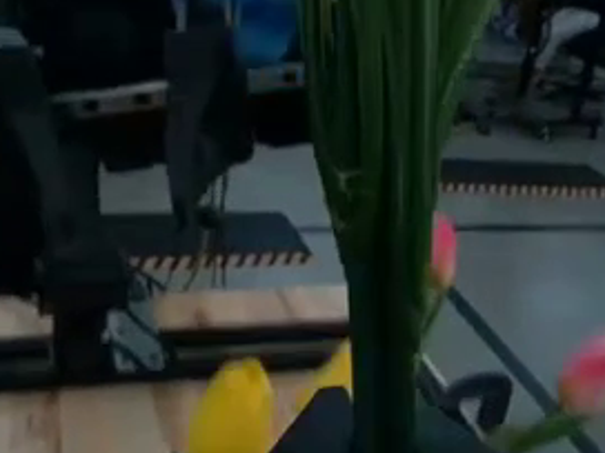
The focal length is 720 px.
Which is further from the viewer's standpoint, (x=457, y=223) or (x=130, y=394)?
(x=457, y=223)

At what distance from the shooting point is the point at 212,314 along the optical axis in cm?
85.0

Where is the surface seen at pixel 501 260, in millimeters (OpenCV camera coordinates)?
(817, 144, 2956)

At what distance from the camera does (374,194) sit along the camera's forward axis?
0.086 metres

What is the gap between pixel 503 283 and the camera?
278.7 cm

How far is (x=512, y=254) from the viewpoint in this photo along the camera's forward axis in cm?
301.2

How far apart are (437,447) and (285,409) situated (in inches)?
26.38

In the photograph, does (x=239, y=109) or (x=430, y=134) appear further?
(x=239, y=109)

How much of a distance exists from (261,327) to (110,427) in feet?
0.736

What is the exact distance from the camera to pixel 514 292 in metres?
2.743

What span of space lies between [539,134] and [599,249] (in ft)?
5.012

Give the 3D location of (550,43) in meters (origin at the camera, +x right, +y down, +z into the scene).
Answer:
(1.520, -1.115, 4.519)

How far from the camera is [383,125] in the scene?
85 mm

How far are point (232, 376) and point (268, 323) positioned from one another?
57.9 centimetres

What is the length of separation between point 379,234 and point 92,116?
23.7 cm

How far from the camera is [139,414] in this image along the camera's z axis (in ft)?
2.288

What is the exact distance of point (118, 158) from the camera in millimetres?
310

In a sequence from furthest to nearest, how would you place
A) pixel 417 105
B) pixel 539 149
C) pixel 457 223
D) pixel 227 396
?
pixel 539 149
pixel 457 223
pixel 227 396
pixel 417 105

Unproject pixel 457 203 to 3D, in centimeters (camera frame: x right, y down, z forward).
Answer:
(72.7, -10.5, 341.4)

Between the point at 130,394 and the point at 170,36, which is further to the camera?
the point at 130,394

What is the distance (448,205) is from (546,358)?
46.16 inches

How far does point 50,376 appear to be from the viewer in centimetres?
71.4

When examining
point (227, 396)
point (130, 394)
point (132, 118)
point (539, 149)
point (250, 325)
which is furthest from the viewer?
point (539, 149)
